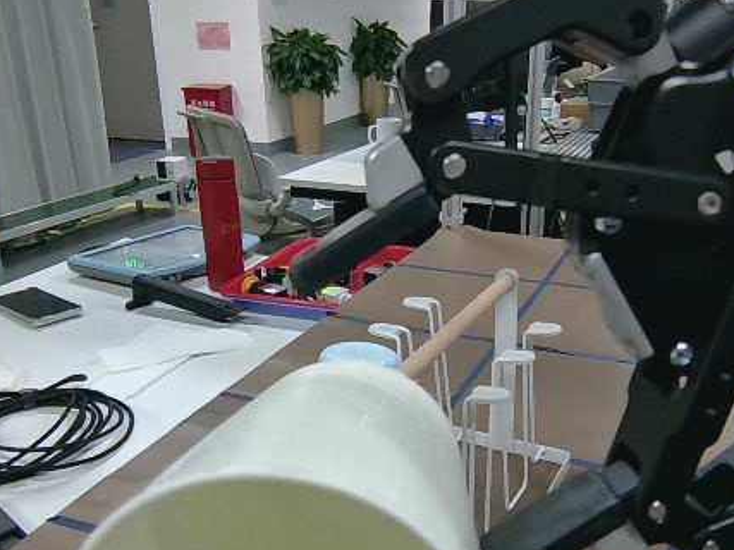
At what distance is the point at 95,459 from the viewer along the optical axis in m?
0.877

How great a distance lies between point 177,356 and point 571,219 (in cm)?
100.8

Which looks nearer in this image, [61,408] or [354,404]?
[354,404]

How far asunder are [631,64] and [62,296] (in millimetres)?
1328

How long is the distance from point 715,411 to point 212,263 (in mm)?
1238

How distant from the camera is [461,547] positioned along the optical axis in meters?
0.147

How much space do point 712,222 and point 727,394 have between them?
41mm

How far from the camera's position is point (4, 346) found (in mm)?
1186

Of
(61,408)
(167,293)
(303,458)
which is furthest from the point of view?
(167,293)

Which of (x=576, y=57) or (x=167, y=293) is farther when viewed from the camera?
(x=167, y=293)

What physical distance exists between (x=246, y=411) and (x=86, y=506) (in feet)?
1.803

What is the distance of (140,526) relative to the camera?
17.0 cm

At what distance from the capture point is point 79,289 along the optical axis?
55.20 inches

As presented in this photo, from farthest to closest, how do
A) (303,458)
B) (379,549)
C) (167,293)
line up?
(167,293) > (379,549) > (303,458)

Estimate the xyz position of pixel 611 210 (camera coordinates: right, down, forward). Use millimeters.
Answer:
(53, -14, 171)

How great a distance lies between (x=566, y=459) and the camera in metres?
0.692

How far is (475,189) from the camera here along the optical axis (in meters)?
0.172

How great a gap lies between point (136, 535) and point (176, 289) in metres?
1.156

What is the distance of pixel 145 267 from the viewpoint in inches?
55.75

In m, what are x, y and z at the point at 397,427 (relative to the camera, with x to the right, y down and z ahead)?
(0.007, 0.033, 0.171)

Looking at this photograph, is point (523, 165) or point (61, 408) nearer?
point (523, 165)

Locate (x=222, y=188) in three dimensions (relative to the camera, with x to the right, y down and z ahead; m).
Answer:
(-0.233, -0.140, 1.327)

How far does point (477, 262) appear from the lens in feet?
4.164
